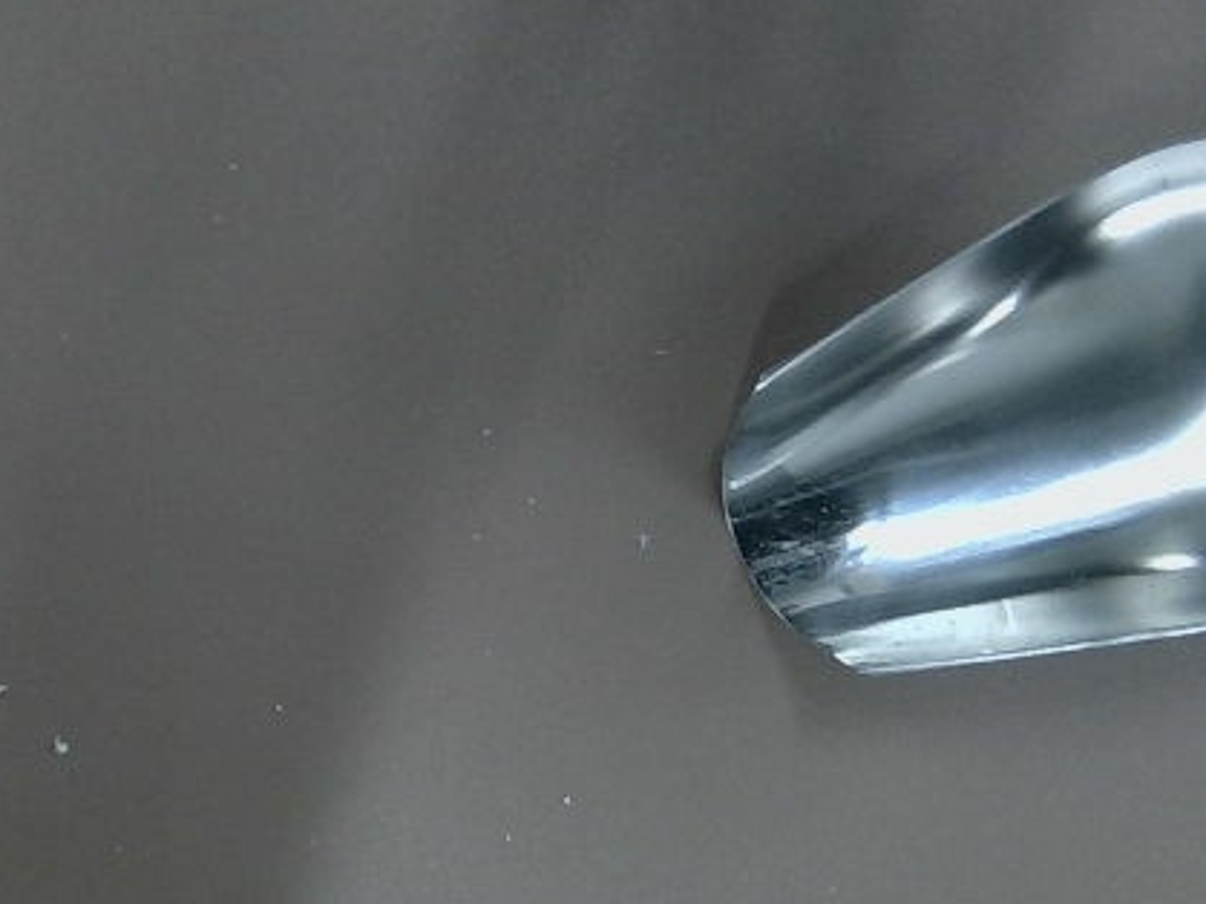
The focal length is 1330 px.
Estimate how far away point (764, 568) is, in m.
0.302
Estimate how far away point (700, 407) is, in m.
0.305
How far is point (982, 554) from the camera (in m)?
0.292
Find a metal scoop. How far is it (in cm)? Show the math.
Position in the image: (1109, 433)
Endpoints: (1039, 207), (1103, 643)
Apparent size = √((1103 - 1039)² + (643 - 207)²) = 441 px
Physical size ≈ 9.6 cm
Distance from the camera = focal length · physical size / apparent size = 1330 · 9.6 / 441 = 29.0 cm
